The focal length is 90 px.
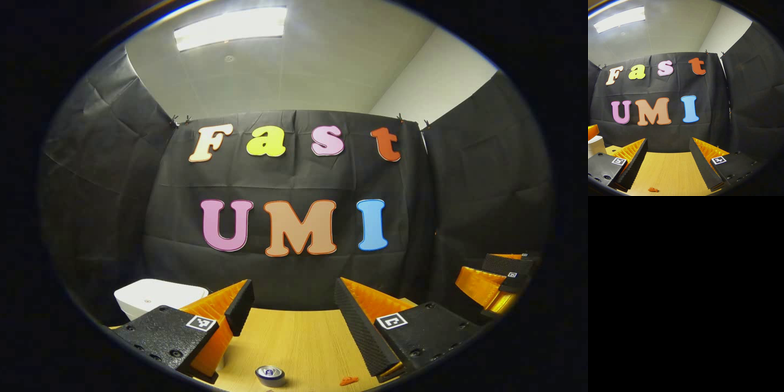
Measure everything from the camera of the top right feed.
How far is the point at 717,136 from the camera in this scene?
803 mm

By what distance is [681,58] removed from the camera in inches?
41.08

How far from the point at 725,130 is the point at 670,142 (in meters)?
0.594

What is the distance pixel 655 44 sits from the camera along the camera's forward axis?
1951mm

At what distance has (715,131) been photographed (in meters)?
0.811

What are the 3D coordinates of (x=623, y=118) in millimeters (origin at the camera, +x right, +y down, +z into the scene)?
(-639, 232, 748)

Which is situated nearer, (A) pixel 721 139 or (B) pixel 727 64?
(A) pixel 721 139

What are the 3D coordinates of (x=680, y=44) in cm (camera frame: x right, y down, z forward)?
(-3.4, -168.7, 206.4)

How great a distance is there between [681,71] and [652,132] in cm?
78.4

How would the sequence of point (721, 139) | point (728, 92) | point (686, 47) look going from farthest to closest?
point (686, 47) → point (728, 92) → point (721, 139)

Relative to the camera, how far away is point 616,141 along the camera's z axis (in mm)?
653

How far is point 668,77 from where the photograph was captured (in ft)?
3.073

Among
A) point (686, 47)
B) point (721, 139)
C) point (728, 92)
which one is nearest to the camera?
point (721, 139)

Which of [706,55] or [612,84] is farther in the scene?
[706,55]

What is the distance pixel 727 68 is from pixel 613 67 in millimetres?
1609

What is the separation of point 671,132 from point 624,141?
53.4 centimetres

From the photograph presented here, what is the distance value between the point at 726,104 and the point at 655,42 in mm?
2299

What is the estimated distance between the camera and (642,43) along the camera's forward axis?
1.780 meters

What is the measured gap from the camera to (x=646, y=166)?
420 mm

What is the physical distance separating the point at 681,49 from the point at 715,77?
1.943m

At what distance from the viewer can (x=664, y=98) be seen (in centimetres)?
85.9

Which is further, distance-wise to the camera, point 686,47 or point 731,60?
point 686,47

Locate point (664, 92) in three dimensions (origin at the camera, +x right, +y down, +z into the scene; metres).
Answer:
(-0.215, -0.066, 0.878)
